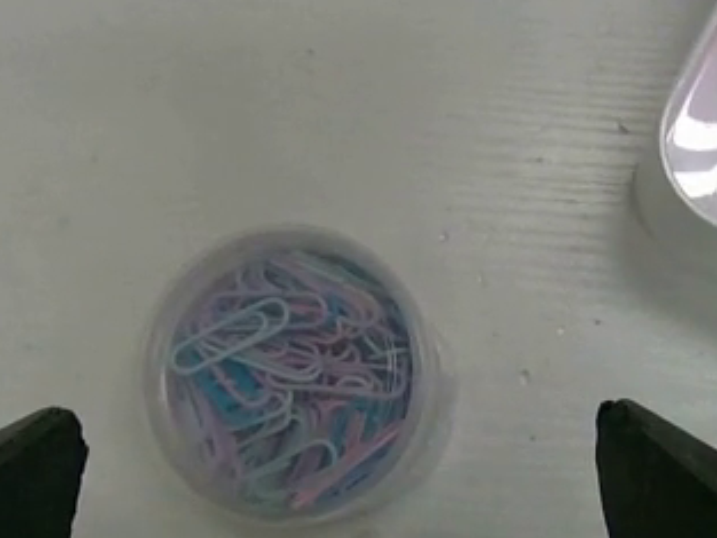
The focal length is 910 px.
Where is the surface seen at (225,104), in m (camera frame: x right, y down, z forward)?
(-0.034, -0.042, 0.235)

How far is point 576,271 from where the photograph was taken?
21.4 cm

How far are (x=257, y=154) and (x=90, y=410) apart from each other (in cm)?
7.8

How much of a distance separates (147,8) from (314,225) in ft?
0.25

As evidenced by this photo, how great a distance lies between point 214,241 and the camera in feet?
0.76

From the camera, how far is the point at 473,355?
8.47 inches

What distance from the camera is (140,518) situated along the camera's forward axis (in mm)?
223

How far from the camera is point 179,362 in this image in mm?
180

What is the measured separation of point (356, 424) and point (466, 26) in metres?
0.11

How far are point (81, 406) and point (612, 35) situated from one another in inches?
6.35

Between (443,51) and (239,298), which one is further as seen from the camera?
(443,51)

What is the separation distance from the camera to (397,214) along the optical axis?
0.22 m

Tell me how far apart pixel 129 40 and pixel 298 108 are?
0.05 meters

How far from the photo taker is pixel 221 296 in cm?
18.1

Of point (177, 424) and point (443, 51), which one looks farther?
point (443, 51)

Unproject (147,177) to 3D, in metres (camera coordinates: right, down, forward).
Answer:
(-0.054, -0.024, 0.236)

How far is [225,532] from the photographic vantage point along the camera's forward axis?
0.22m

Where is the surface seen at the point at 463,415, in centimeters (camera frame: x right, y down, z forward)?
(2.5, 3.5, 21.4)

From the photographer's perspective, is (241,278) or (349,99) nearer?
(241,278)

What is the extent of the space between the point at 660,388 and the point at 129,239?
13.6cm

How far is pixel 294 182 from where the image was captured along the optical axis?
0.23 metres
